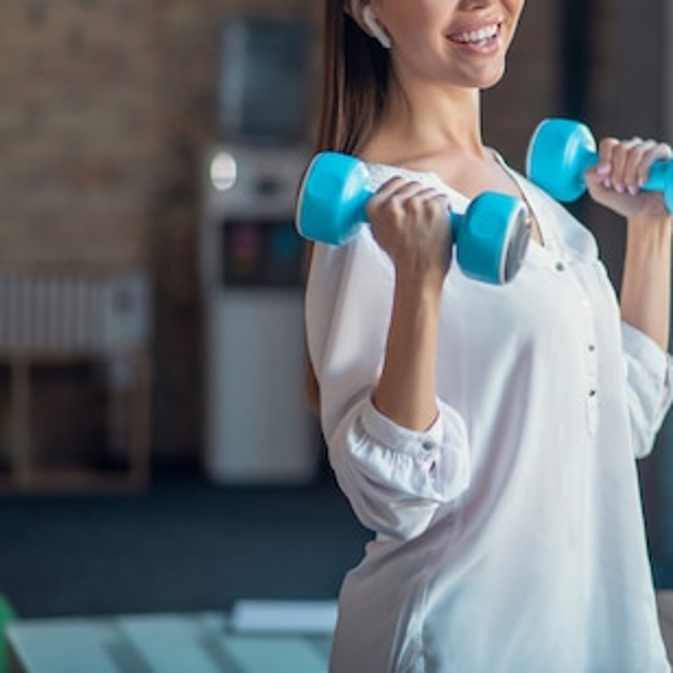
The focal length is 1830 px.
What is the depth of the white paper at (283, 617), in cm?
351.0
